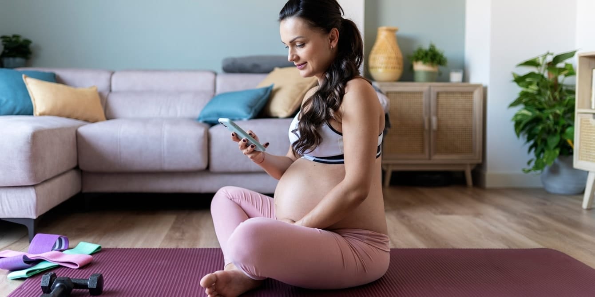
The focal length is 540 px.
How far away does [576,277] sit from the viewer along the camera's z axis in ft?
5.51

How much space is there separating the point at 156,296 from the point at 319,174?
0.57 m

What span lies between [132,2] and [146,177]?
178 cm

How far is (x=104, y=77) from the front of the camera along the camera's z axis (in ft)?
12.0

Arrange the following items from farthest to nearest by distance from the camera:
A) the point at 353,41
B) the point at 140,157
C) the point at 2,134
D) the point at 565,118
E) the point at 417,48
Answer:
the point at 417,48, the point at 565,118, the point at 140,157, the point at 2,134, the point at 353,41

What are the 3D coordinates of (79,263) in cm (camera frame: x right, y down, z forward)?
(-72, 38, 177)

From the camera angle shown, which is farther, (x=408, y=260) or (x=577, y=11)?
(x=577, y=11)

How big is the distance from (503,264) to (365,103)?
2.86 ft

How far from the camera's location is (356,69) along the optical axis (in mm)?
1442

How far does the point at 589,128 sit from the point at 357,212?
7.03ft

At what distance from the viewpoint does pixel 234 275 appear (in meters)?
1.41

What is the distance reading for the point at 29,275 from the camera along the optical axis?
5.54 feet

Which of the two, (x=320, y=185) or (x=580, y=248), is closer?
(x=320, y=185)

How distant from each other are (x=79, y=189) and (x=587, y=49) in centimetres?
335

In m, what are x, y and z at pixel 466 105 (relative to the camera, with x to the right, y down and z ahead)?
(1.23, -0.31, 3.88)

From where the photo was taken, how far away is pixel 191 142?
2.75m

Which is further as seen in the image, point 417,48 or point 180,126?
point 417,48

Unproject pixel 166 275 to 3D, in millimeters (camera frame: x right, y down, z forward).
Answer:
(-411, 398, 1684)

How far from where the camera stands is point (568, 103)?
3457 mm

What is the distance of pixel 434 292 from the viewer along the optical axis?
1517 millimetres

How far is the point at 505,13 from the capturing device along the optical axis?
375cm

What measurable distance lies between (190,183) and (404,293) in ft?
5.30

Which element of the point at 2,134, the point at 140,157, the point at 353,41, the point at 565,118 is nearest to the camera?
the point at 353,41
